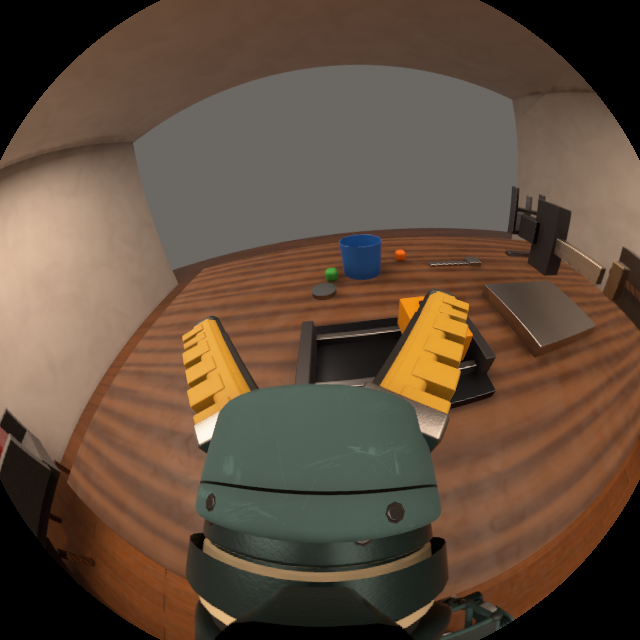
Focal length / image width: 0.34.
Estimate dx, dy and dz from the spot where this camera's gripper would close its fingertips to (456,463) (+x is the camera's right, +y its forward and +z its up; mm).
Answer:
(149, 47, -155)

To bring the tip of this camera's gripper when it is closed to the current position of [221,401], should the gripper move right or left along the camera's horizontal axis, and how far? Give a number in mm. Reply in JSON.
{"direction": "left", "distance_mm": 34}

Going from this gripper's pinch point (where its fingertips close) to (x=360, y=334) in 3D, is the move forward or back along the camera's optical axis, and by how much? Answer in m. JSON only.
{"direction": "forward", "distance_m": 0.199}

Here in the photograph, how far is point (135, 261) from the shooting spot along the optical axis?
2.219 metres

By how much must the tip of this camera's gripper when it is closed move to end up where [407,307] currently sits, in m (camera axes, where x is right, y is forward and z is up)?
(0.113, 0.146, 0.019)

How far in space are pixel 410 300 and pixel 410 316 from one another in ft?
0.119

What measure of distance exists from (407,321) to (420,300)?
0.041 meters

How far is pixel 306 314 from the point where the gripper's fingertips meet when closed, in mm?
311

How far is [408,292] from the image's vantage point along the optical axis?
437mm

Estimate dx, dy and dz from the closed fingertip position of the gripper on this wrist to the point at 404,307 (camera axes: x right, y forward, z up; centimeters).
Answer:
(10.9, 14.8, 1.9)

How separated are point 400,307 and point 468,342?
105 mm

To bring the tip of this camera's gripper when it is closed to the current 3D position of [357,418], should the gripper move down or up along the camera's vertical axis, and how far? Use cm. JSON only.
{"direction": "down", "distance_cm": 1.7}

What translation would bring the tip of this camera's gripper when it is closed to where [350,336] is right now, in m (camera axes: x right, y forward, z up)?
(0.045, 0.200, -0.022)

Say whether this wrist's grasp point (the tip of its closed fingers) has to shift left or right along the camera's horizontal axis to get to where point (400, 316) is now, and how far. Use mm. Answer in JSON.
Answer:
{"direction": "right", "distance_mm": 112}

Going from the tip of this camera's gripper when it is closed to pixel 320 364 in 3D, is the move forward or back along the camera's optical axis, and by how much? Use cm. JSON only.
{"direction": "forward", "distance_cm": 18.3}

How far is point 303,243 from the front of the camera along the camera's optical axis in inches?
140.89

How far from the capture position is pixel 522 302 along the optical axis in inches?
11.97

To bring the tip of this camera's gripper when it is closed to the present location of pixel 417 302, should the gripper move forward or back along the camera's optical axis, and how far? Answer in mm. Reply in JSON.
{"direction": "forward", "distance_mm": 151}

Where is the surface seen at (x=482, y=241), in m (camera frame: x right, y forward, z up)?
(0.655, 0.656, 0.316)

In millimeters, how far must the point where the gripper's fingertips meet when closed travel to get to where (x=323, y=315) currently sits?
298
